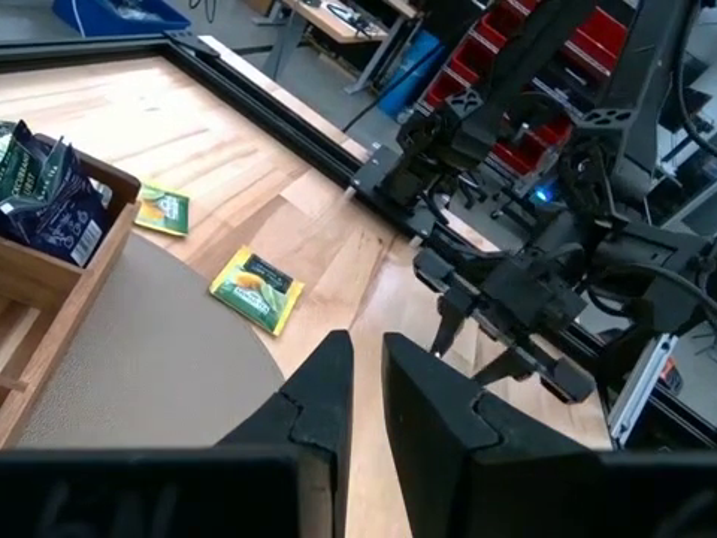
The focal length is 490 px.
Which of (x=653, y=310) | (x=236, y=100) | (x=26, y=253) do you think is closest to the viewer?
(x=26, y=253)

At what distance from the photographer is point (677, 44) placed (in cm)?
42.3

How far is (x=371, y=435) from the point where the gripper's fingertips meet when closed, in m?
0.272

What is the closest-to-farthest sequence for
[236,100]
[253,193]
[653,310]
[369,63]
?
[653,310], [253,193], [236,100], [369,63]

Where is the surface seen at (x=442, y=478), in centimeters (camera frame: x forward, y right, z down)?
(6.7, 1.1, 2.9)

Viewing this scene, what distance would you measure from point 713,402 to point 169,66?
12.614 feet

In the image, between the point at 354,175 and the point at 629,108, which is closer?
the point at 629,108

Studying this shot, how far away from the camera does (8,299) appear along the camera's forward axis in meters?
0.262

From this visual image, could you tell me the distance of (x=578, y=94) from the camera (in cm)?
373.0

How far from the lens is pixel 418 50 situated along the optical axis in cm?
373.6

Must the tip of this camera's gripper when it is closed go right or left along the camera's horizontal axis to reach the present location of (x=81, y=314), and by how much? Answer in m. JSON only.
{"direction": "left", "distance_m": 0.152}

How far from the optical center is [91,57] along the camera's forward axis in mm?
510

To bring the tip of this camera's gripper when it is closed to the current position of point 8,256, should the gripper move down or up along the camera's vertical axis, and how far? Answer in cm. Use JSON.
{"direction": "up", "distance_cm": 2.7}

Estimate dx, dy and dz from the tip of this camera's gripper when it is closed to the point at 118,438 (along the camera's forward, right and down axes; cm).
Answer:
(14.1, -13.2, 7.2)

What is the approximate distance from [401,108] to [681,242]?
3.793m

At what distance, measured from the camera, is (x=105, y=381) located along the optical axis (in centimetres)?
26.8

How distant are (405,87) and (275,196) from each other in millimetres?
3636

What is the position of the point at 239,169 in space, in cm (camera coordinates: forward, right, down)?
(52.6, -13.2, -10.9)

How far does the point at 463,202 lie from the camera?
3769mm

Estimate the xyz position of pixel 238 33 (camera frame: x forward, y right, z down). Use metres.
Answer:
(3.288, -0.835, -1.625)

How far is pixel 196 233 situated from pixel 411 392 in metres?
0.364

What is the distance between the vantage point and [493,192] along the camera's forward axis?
13.264ft

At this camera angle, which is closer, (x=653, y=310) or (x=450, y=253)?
(x=653, y=310)

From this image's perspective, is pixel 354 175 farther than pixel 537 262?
Yes

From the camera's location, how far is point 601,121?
0.431 m

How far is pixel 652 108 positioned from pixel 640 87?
2.2 cm

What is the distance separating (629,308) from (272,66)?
194.0cm
